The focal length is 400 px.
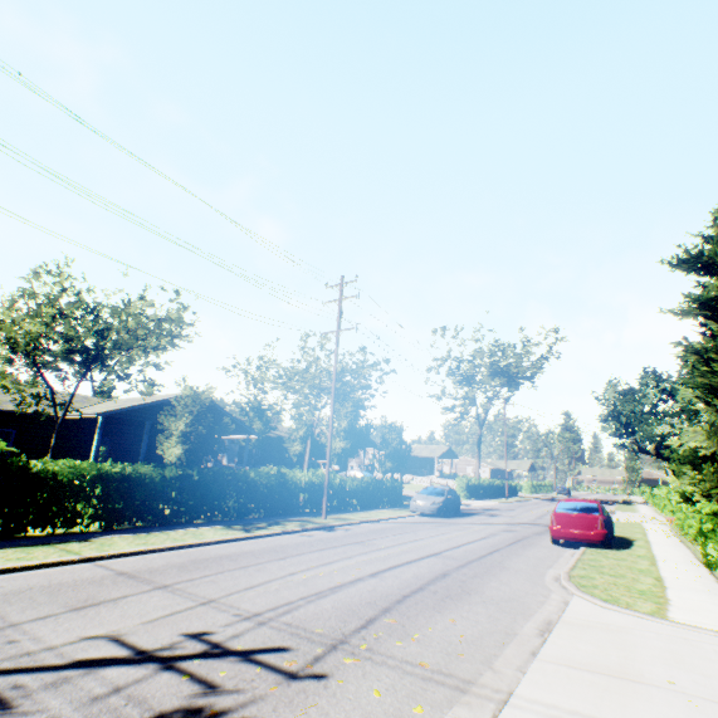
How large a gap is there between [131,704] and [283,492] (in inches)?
622

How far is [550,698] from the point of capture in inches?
155

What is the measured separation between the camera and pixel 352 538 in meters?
13.5

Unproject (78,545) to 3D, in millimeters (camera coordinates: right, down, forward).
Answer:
(-7005, 4721, 10147)

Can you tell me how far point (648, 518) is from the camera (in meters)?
27.2

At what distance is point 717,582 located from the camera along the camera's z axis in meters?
9.00

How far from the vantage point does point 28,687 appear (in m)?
3.94

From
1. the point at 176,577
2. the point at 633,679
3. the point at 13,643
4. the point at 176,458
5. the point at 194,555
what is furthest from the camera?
the point at 176,458

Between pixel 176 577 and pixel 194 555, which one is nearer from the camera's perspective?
pixel 176 577

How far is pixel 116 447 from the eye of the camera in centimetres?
2687

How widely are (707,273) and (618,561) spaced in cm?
1097

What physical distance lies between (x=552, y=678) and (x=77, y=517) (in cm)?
1395

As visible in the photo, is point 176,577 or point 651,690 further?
point 176,577

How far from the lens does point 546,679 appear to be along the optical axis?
434cm

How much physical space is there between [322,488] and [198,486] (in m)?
7.46

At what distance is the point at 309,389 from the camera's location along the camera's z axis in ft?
79.4

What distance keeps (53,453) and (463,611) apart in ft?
55.1

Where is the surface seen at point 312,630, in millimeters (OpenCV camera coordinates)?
(-652, 3864, 5546)

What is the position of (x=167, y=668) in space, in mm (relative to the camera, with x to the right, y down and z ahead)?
(-2108, 3444, 4385)

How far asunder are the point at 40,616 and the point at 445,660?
5.66m

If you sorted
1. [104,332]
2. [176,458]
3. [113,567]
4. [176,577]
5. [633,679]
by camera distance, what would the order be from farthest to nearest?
1. [176,458]
2. [104,332]
3. [113,567]
4. [176,577]
5. [633,679]

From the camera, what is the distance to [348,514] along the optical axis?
65.7 feet

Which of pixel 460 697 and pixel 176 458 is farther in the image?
pixel 176 458
